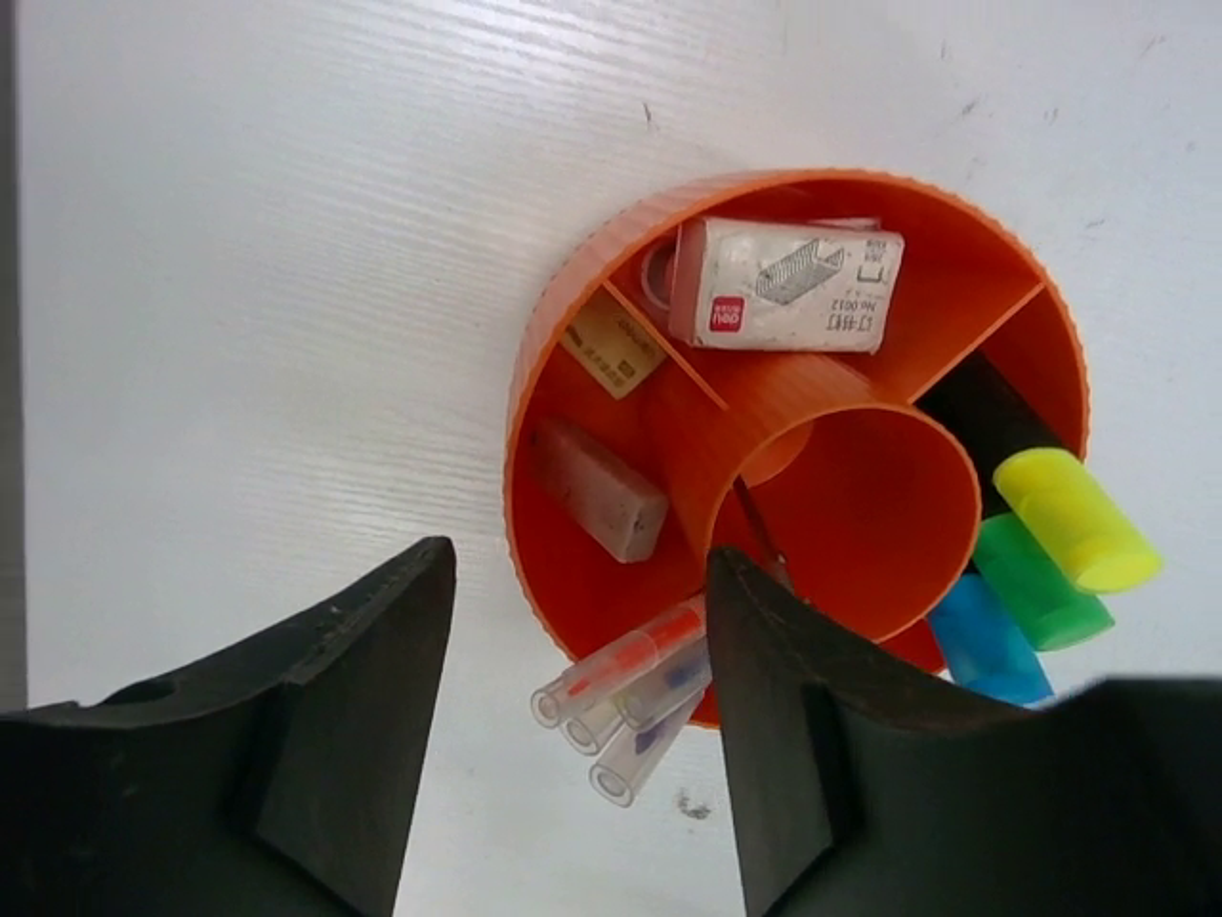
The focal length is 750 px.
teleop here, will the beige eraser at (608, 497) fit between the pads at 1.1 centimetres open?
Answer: No
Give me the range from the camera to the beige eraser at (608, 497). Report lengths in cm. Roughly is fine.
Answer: In camera coordinates, the beige eraser at (608, 497) has a depth of 21 centimetres.
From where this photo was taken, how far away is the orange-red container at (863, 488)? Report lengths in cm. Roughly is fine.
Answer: The camera is separated from the orange-red container at (863, 488) by 21 centimetres.
